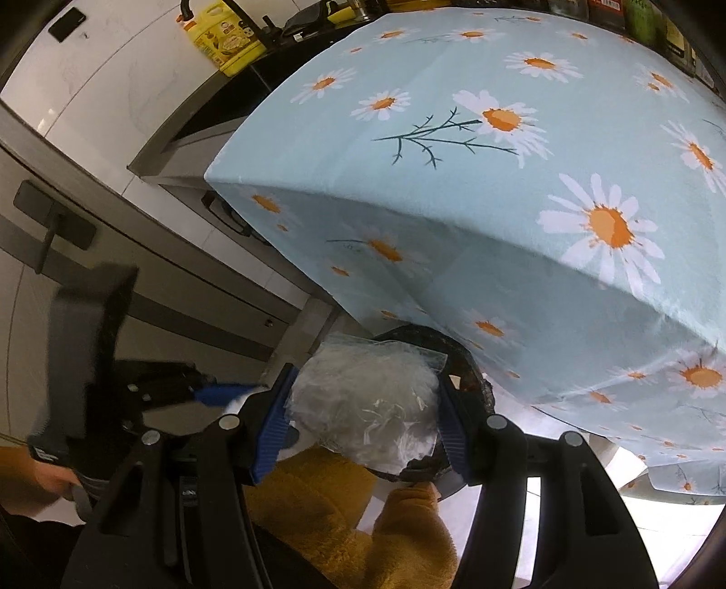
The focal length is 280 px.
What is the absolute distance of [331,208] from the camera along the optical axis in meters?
0.147

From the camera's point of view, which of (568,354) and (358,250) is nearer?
(568,354)

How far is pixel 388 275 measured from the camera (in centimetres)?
22.6

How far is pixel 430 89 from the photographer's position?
13.3 cm

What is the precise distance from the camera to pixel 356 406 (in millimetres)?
79

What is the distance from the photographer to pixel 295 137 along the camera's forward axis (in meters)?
0.165

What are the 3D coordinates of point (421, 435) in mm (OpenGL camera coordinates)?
(22, -47, -88)

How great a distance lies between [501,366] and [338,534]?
0.866 feet

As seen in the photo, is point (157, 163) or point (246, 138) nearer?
point (246, 138)

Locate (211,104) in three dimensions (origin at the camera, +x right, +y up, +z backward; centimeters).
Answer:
(-34.8, 46.1, -46.1)

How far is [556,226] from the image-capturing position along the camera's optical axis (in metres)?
0.078

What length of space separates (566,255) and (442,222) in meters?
0.049

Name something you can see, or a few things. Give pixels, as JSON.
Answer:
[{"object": "yellow oil bottle", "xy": [226, 41]}]

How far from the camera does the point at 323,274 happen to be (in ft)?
1.156

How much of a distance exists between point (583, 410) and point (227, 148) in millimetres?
471

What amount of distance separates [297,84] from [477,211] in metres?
0.251

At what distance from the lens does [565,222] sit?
7.7cm

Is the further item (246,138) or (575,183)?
(246,138)
